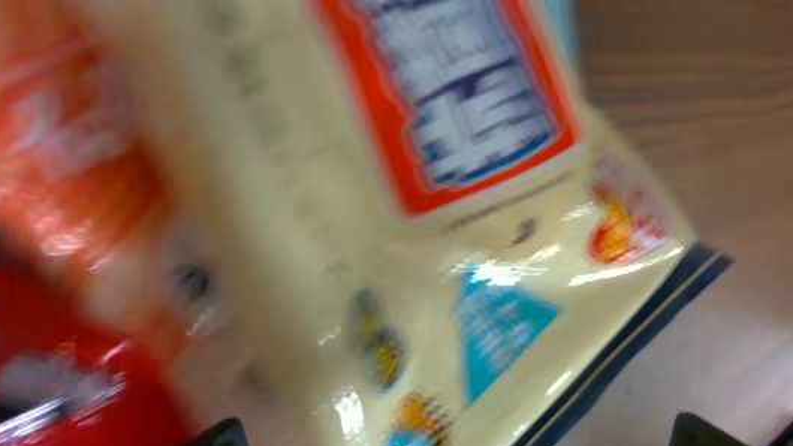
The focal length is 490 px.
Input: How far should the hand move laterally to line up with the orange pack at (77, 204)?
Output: left: 6.4 centimeters
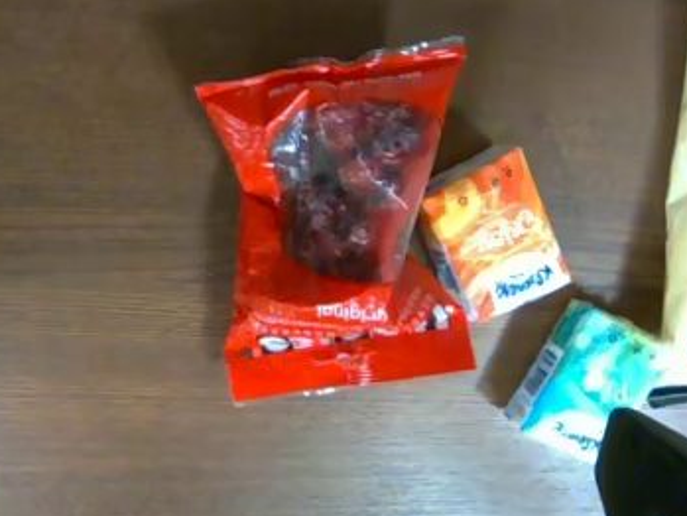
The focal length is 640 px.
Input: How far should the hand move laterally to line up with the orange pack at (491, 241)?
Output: right: 9.5 centimeters
